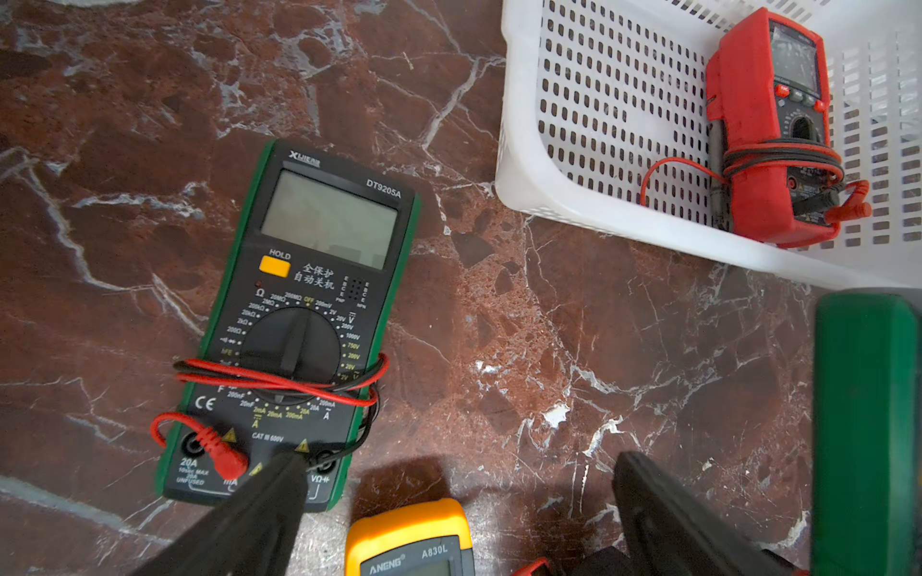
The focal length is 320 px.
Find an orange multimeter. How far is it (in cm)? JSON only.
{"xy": [414, 541], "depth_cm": 17.2}
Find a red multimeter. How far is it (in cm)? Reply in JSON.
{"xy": [779, 162], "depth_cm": 23.9}
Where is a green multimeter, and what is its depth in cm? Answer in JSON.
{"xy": [328, 219], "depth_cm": 17.4}
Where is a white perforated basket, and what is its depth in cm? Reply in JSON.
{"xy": [603, 101], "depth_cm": 26.2}
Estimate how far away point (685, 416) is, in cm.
27.5
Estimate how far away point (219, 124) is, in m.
0.185
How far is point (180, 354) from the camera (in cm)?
17.2
